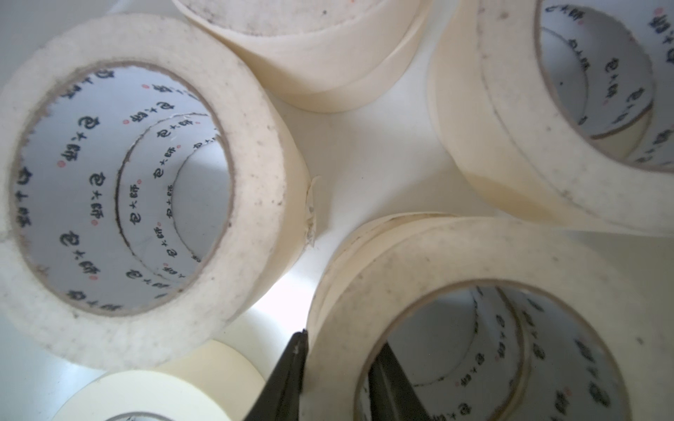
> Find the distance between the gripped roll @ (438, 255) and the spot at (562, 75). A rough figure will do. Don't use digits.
sixteen centimetres
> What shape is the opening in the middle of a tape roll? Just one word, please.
Round
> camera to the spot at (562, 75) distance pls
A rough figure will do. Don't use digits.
fourteen centimetres
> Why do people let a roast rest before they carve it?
Resting helps the meat hold on to its juices when it is cut.
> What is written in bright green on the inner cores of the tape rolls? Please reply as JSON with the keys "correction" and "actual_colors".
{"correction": "The printing inside the cores is not bright green.", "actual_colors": ["black", "red"]}
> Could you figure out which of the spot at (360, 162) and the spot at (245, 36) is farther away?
the spot at (360, 162)
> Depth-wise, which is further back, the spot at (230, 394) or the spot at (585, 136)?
the spot at (230, 394)
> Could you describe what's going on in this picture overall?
Several rolls of cream-colored tape are standing on a pale surface, seen from above. Some of them appear to be stacked on others. Dark gripper fingers reach in from the bottom, at the rim of one of the rolls.
